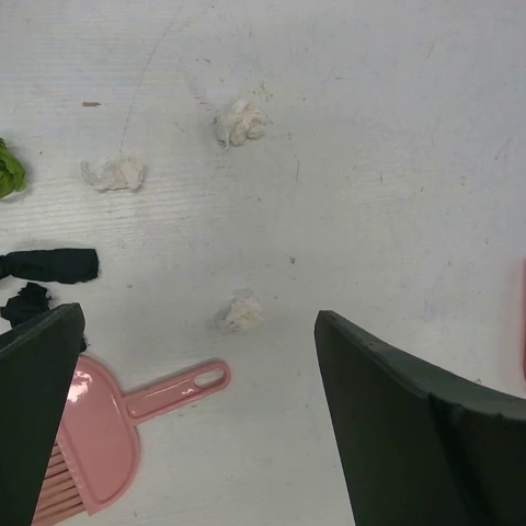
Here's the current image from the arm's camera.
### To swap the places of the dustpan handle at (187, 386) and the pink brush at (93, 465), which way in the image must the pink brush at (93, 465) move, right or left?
Right

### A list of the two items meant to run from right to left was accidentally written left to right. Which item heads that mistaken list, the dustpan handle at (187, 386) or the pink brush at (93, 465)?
The pink brush

